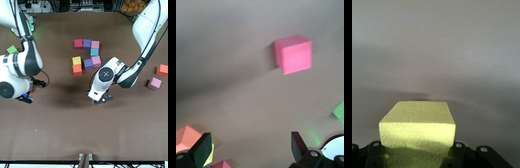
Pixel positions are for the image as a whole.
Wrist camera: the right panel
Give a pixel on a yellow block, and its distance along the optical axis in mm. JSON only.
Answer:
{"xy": [418, 122], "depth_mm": 105}

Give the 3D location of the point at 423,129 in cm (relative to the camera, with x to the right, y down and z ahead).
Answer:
(-1.0, 3.6, 10.5)

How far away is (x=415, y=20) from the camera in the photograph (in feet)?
0.618

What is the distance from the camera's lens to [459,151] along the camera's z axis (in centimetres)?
10.6

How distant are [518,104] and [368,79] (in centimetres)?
23.9

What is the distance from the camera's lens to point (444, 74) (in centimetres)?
20.6

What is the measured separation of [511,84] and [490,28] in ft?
0.306

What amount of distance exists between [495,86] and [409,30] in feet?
0.514

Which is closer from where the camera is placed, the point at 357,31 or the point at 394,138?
the point at 394,138

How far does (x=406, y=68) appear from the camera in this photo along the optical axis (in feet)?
0.649

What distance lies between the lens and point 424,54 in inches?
7.77

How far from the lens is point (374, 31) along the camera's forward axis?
185mm

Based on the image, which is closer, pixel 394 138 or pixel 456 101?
pixel 394 138

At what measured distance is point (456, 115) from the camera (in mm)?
219

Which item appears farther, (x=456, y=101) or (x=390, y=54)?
(x=456, y=101)

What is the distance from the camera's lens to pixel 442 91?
21.0 cm

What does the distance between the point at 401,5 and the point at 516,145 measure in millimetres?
291

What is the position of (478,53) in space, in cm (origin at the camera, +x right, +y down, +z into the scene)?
(6.3, -4.5, 20.6)
